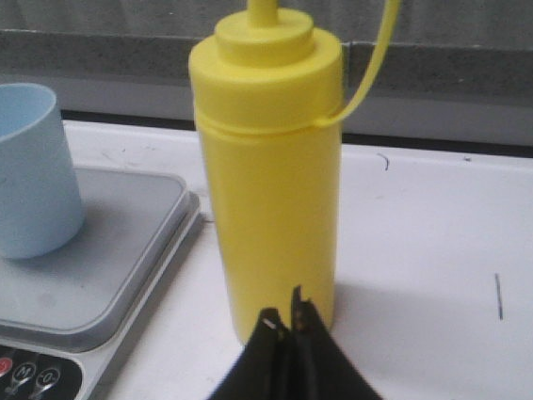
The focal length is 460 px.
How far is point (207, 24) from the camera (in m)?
0.44
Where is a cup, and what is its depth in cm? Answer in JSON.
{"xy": [33, 212], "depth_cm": 25.9}
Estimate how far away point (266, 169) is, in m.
0.17
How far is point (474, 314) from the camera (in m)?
0.28
